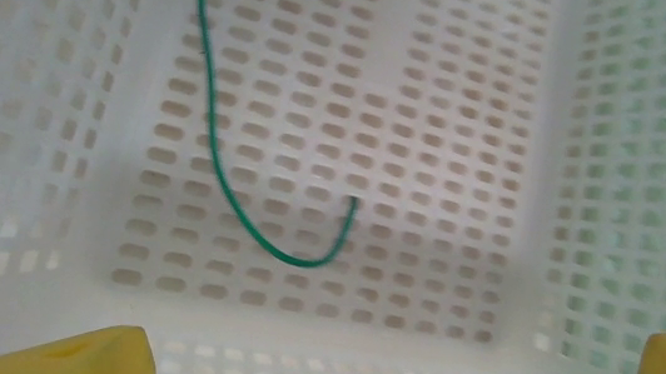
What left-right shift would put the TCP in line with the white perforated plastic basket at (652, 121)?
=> About 113 mm right.
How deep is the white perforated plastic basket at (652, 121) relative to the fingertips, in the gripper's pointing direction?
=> 136 mm from the fingertips.
